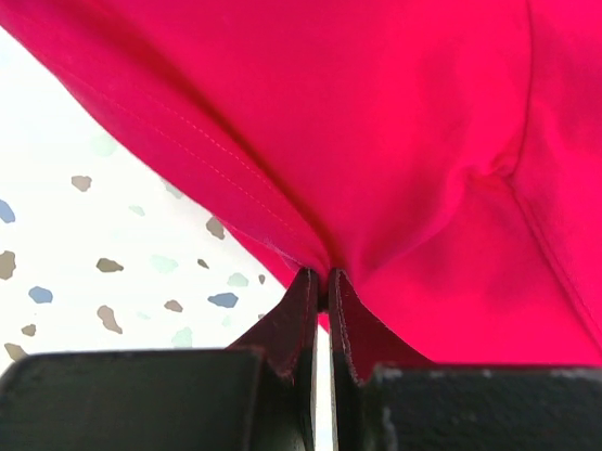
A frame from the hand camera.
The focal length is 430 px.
Seen from the camera, pixel 345,59 lies at a depth of fourteen centimetres.
Between pixel 61,188 and pixel 88,1, the one that lies farther from the camera is pixel 61,188.
In the depth comparison of pixel 369,280 and pixel 175,15, the closer one is pixel 175,15.
The depth of pixel 63,170 is twenty centimetres.
